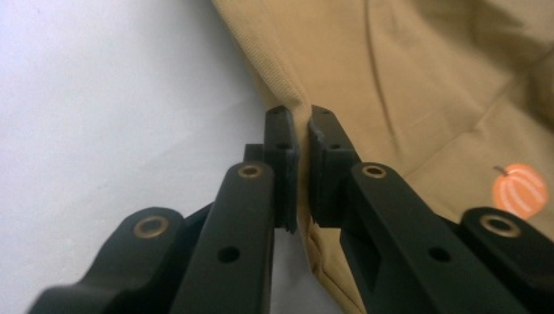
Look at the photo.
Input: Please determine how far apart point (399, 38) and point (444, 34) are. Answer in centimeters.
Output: ~3.4 centimeters
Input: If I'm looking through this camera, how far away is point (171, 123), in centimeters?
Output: ~11.4 centimeters
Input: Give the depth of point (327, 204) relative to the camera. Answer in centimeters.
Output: ~8.9 centimeters
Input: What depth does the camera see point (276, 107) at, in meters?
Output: ~0.114 meters
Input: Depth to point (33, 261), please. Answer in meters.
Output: ~0.091 meters
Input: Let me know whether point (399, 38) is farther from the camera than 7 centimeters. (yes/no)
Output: yes
